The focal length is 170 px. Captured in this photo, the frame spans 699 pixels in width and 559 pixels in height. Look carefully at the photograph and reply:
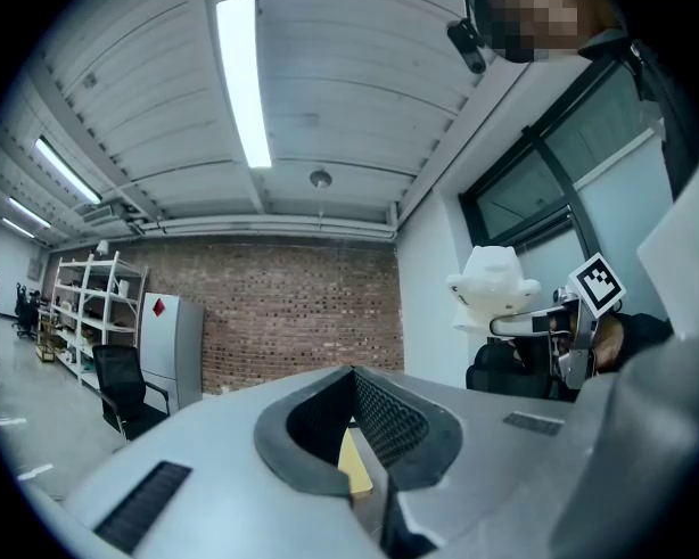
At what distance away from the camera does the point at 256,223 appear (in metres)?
1.902

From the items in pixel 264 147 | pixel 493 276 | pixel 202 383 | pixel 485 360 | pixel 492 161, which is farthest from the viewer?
pixel 202 383

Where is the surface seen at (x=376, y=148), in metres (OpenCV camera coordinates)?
(0.253, -1.244, 1.395)

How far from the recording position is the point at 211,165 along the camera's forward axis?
1339 mm

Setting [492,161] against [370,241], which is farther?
[370,241]

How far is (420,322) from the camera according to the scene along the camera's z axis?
6.017 feet

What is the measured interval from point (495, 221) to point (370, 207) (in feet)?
5.035

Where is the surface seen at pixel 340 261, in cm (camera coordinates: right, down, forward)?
(-11.5, -24.8, 230.9)

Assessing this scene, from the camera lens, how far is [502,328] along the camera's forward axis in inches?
7.32

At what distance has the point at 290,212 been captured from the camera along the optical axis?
7.241 feet

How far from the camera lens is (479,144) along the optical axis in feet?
3.204

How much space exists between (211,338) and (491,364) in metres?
2.697

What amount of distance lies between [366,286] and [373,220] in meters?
0.967

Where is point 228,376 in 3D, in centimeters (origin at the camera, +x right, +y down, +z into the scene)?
(-144.8, 115.3, 163.5)

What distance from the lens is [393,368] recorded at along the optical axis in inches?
80.45

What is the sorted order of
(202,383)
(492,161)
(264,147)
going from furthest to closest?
(202,383) → (492,161) → (264,147)

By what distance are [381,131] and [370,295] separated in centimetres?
183.0

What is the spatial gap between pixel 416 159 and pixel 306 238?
164.4 centimetres

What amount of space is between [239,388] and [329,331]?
4.299 feet

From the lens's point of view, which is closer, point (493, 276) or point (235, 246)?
point (493, 276)

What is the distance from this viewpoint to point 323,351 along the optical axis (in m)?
1.953

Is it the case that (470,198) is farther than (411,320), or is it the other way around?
(411,320)

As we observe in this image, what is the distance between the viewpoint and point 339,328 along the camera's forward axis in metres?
2.066
